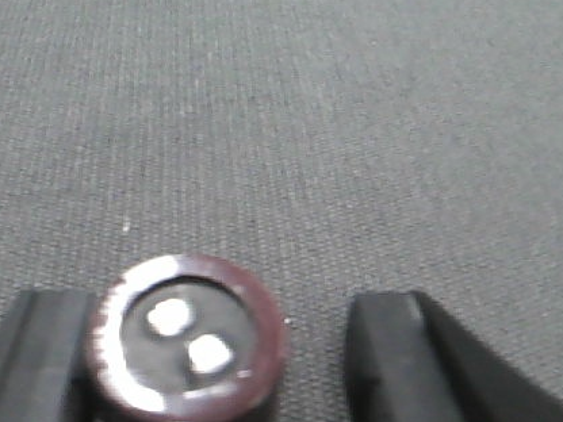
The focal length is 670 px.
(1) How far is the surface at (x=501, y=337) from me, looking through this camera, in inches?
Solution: 6 in
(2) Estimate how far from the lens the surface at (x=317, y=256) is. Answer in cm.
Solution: 17 cm
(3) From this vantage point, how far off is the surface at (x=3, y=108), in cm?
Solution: 19 cm
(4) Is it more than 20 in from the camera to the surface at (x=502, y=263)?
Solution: No
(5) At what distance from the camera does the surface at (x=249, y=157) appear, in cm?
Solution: 19 cm
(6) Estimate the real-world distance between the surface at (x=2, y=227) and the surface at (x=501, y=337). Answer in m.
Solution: 0.12 m
